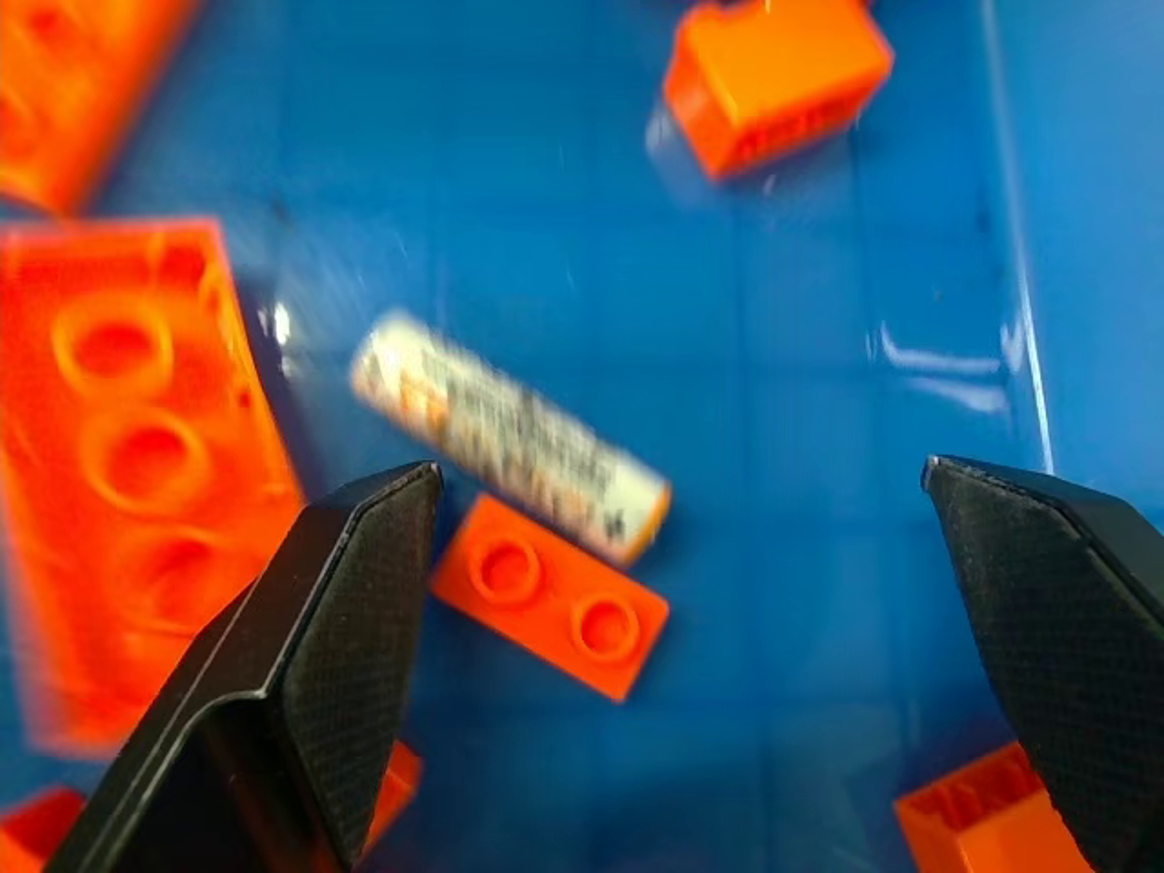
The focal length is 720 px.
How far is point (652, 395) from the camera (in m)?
0.123
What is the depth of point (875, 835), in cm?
11.5
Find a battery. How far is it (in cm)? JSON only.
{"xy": [462, 408], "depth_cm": 11.0}
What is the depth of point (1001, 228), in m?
0.141
